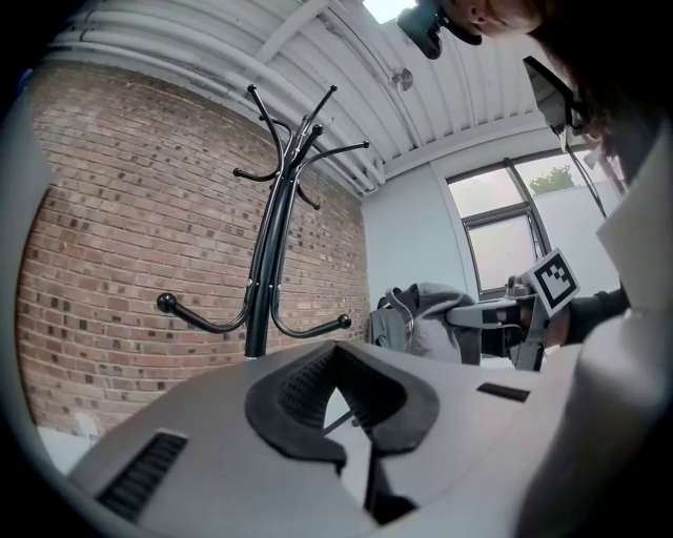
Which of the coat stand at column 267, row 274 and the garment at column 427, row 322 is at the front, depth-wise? The garment.
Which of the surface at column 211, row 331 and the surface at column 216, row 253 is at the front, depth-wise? The surface at column 211, row 331.
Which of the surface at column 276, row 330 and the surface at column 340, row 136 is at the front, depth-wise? The surface at column 276, row 330.
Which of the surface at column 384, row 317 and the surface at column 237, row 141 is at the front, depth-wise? The surface at column 237, row 141.
